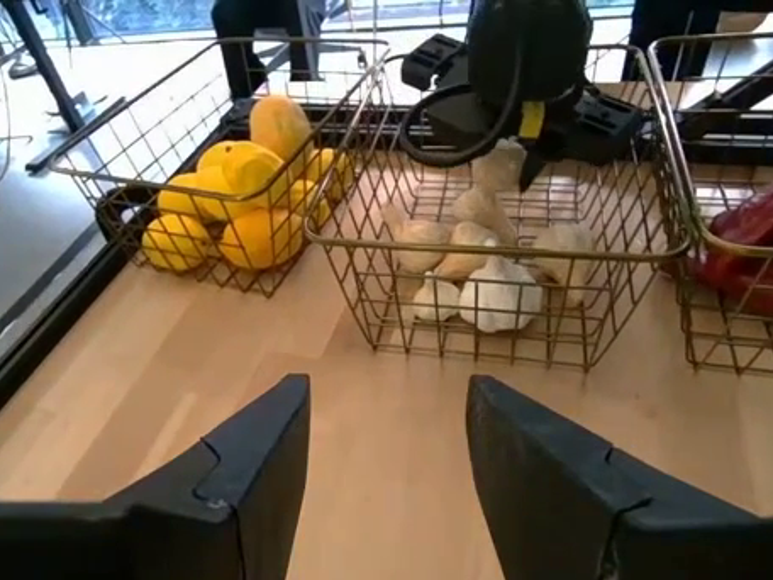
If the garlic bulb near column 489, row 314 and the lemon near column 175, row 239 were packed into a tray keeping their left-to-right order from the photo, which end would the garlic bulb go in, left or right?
right
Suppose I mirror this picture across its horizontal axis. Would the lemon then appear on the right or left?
left
